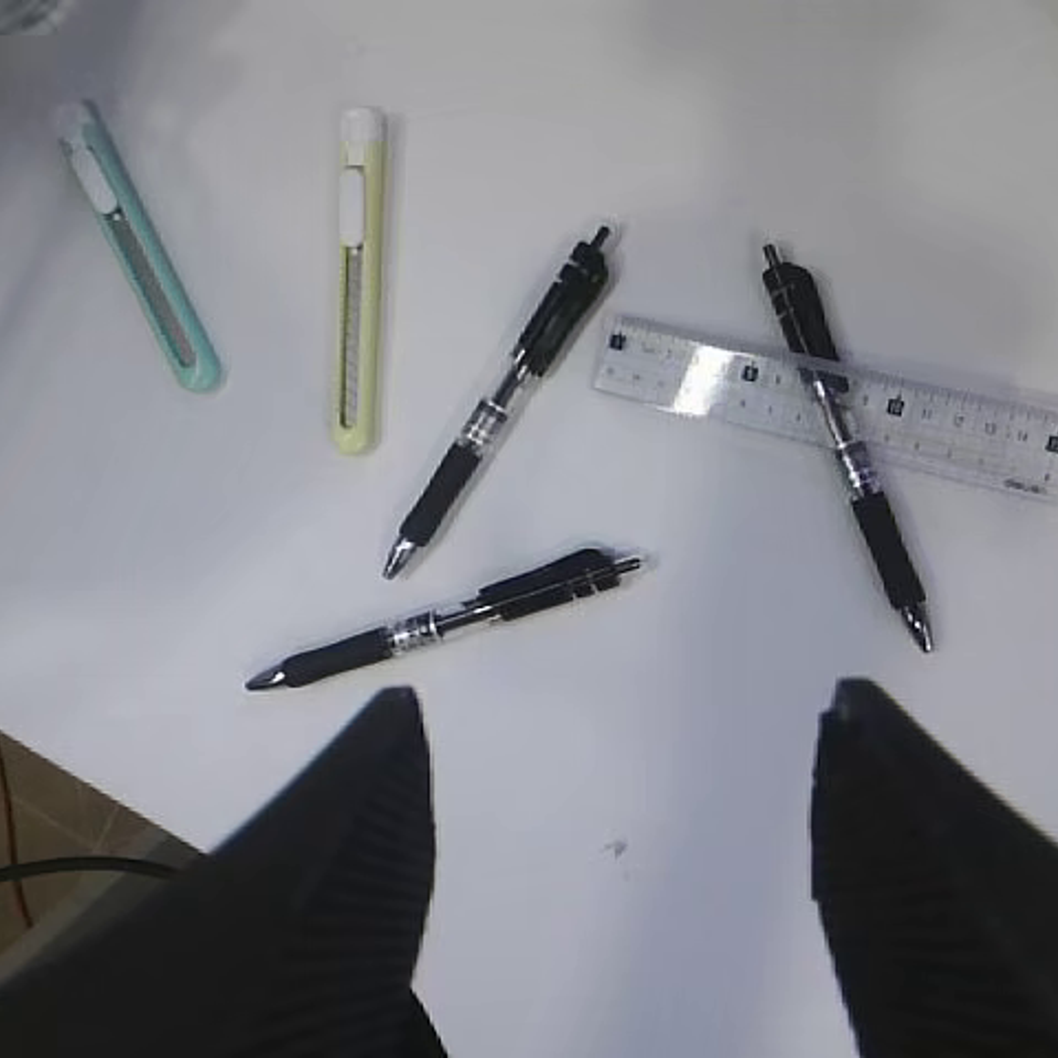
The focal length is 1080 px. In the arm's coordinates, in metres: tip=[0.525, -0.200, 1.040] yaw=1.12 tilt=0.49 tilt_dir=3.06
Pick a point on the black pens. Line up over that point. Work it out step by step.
Black pens: pixel (501, 397)
Where the gripper would land: (744, 581)
Offset right in the picture ≈ -0.085 m
Offset up in the picture ≈ 0.065 m
Picture right, in the arm's axes = (cos(yaw), sin(yaw)) = (cos(1.12), sin(1.12)) = (0.436, 0.900)
Picture up, in the arm's axes = (-sin(yaw), cos(yaw)) = (-0.900, 0.436)
Move = offset right × picture right + offset up × picture up = -0.085 × (0.436, 0.900) + 0.065 × (-0.900, 0.436) = (-0.096, -0.048) m
Goal = tip + move = (0.525, -0.200) + (-0.096, -0.048) = (0.429, -0.248) m
Distance to move = √((-0.096)² + (-0.048)²) = 0.107 m
Lined up already (within 0.02 m)? 0.107 ≥ 0.02, so no
